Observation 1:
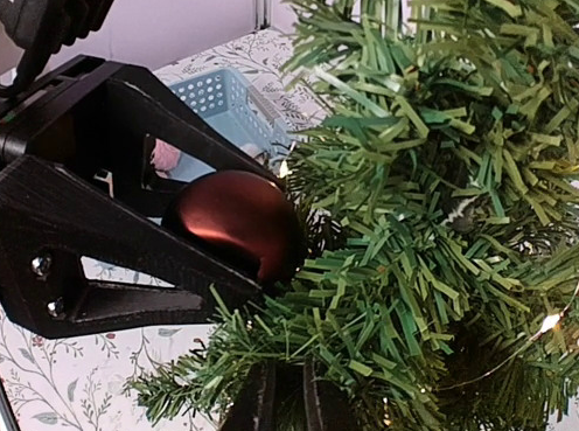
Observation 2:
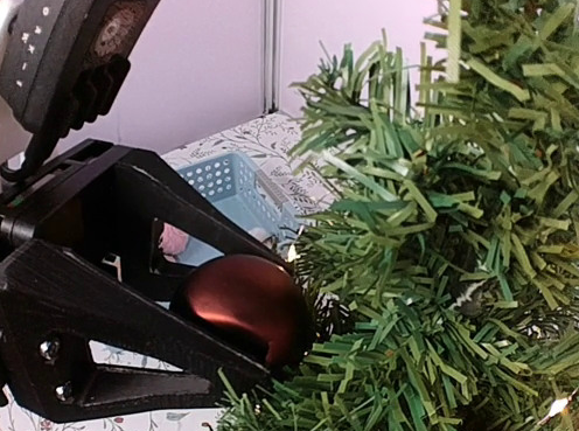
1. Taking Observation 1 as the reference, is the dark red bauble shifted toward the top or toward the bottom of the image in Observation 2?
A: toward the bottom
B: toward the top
A
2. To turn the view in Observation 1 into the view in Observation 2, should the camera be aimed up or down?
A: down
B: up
B
